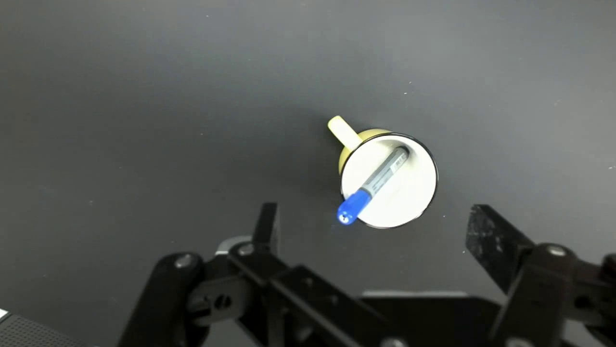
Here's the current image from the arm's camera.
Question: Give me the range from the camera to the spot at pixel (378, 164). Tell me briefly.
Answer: Looks like 39.6 cm.

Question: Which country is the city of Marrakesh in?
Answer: Marrakesh is in Morocco.

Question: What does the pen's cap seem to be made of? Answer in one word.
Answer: Plastic

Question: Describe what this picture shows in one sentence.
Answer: A robot gripper is above a dark surface where a yellow mug with a white inside holds a blue-capped marker.

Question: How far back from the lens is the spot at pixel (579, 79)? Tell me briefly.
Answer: Somewhere near 40.0 cm.

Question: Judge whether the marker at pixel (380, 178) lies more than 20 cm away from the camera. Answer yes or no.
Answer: Yes.

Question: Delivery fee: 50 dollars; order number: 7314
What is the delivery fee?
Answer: 50 dollars

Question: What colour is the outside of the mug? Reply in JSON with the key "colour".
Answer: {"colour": "yellow"}

